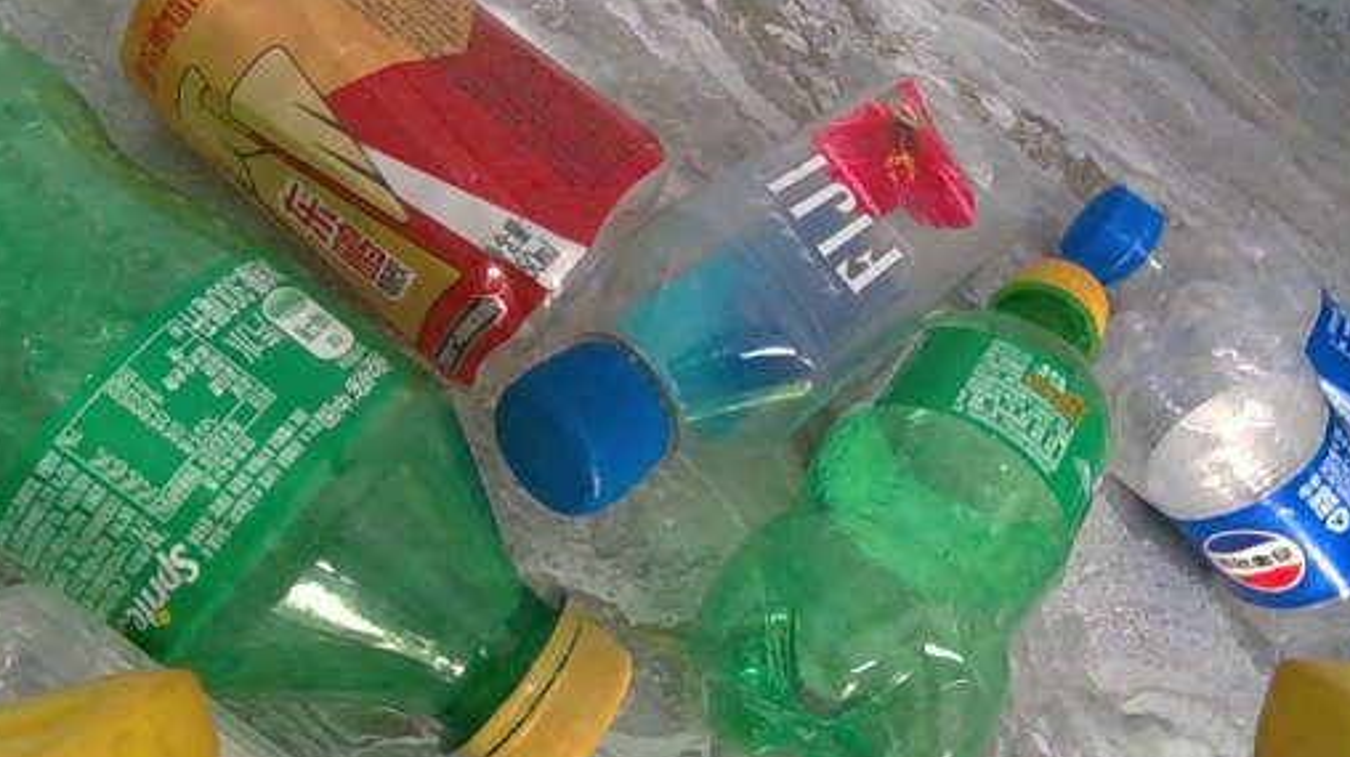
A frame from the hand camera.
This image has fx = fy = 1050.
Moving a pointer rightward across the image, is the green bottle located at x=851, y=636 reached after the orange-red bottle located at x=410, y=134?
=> Yes
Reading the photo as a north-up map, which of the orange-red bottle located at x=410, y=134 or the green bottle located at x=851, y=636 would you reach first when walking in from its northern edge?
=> The orange-red bottle
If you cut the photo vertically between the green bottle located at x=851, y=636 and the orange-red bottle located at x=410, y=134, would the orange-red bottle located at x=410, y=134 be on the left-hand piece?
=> Yes
